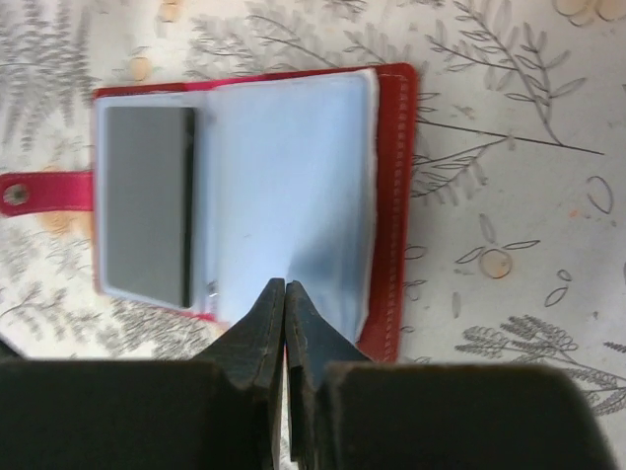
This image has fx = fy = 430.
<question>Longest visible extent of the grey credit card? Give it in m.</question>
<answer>~0.084 m</answer>
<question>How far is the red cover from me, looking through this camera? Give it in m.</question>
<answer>~0.210 m</answer>
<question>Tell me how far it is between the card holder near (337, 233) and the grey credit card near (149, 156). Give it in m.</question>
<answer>~0.093 m</answer>
